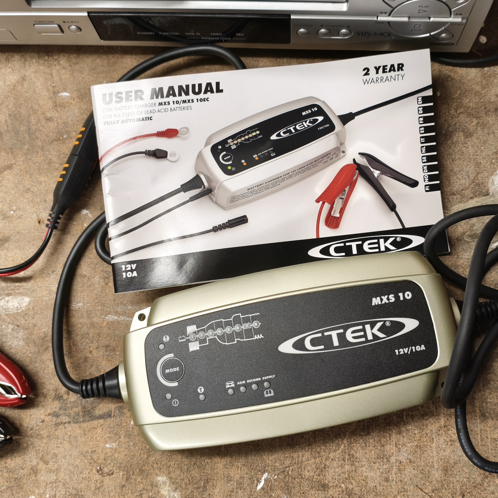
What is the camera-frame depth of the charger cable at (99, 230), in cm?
36.3
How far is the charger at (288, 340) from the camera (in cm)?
33.7
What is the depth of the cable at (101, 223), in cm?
36.3
